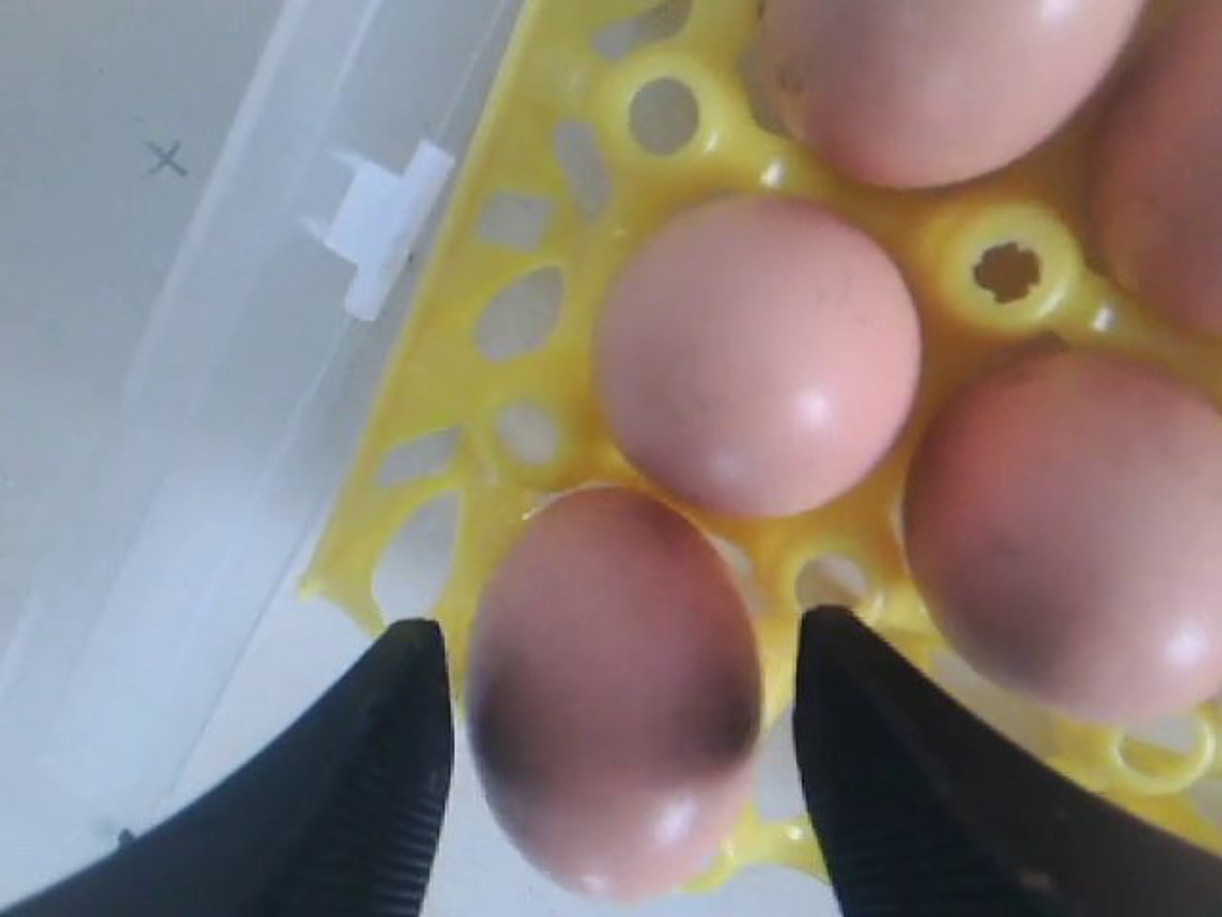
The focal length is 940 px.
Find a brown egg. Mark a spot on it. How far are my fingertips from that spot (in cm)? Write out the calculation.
Where the fingertips would meet: at (621, 686), depth ≈ 12.0 cm
Brown egg: at (613, 698), depth ≈ 10.6 cm
Forward = object depth − fingertip depth = 10.6 − 12.0 = -1.4 cm
Right of the fingertips ≈ -0.1 cm
Down from the fingertips ≈ -0.3 cm
Distance = √(forward² + right² + down²) = √((-1.4)² + (-0.1)² + (-0.3)²) = 1.4 cm
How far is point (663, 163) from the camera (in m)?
0.125
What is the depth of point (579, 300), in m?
0.140
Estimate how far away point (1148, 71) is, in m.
0.105
